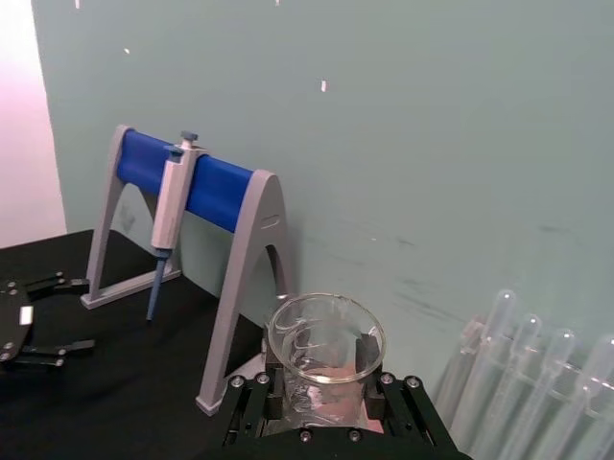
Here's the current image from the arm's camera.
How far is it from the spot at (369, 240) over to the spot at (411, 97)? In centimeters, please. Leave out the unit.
15.6
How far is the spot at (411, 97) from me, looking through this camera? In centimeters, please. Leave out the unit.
35.5
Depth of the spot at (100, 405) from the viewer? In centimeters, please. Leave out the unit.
41.9
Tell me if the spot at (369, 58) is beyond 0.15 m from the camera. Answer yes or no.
yes
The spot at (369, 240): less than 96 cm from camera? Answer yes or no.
yes
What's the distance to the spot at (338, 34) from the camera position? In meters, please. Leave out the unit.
0.387
